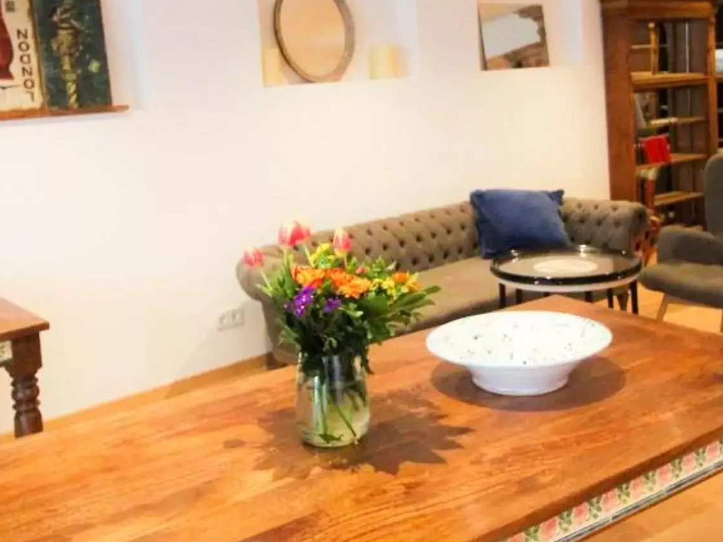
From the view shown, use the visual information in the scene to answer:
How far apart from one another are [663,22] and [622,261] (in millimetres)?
3297

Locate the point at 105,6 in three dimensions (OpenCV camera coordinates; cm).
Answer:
(-123, -128, 410)

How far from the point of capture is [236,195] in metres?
4.50

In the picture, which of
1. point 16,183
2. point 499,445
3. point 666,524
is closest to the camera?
point 499,445

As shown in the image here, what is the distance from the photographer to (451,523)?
153cm

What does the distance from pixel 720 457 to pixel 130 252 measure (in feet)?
9.82

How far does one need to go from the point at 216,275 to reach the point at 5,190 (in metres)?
1.12

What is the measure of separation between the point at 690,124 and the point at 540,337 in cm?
537

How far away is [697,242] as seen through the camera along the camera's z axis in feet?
14.7

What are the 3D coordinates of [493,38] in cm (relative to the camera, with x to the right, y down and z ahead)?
(89, -159, 581)

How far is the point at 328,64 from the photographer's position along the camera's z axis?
4.95 metres

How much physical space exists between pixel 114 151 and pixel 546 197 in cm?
248

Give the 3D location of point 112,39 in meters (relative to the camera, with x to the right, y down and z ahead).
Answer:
(-1.20, -1.13, 4.14)

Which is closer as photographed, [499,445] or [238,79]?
[499,445]

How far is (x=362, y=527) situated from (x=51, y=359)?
2851 millimetres

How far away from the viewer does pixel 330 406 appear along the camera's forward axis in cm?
181

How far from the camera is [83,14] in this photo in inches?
156

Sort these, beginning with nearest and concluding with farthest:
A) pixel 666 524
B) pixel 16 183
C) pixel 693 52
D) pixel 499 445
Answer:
pixel 499 445 < pixel 666 524 < pixel 16 183 < pixel 693 52

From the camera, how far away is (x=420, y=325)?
4.24 meters

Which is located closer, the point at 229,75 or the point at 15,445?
the point at 15,445

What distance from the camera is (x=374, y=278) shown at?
1.79 m

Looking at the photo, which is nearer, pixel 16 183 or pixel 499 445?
pixel 499 445

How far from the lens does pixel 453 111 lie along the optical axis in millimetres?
5394
